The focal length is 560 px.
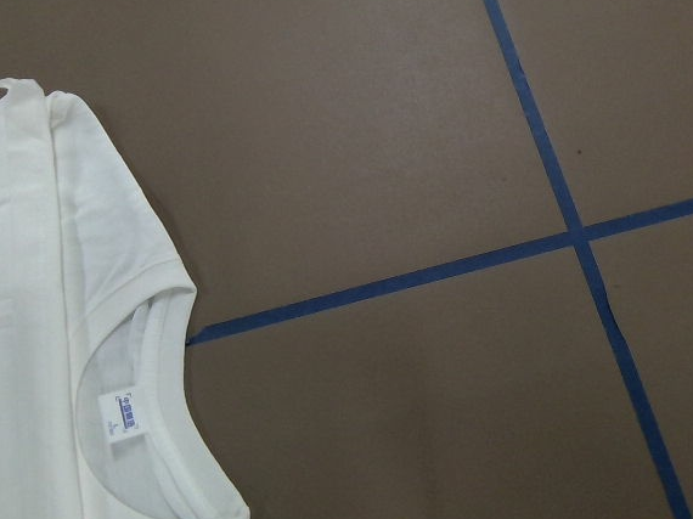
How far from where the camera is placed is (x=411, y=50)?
418mm

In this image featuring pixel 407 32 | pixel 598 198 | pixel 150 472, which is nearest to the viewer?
pixel 150 472

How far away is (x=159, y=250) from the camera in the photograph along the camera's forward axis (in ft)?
1.27

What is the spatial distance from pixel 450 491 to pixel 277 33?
346 mm

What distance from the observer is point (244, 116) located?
1.363ft

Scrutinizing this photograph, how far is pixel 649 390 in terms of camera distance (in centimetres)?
33.8

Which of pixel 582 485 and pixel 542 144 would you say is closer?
pixel 582 485

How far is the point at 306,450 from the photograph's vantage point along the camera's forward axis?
13.62 inches

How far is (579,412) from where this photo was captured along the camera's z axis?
33.9 cm

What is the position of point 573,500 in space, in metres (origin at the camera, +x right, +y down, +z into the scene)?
(0.132, 0.140, 0.326)

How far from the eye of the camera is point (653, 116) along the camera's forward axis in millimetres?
386

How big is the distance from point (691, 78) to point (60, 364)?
18.63 inches

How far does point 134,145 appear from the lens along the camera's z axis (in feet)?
1.37

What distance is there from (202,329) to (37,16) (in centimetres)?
30.2

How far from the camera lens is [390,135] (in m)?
0.40

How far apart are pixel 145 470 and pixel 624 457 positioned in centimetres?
29.0

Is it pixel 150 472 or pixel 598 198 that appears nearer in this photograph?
pixel 150 472

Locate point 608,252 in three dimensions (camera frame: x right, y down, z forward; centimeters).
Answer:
(17.0, -0.5, 36.3)

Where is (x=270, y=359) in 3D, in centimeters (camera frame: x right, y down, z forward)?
(-4.9, 6.4, 36.3)

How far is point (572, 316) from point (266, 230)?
0.683 ft

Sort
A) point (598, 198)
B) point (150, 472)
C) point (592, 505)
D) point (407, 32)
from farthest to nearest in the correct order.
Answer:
point (407, 32) → point (598, 198) → point (150, 472) → point (592, 505)

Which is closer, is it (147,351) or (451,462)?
(451,462)

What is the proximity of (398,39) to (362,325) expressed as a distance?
21.7 cm
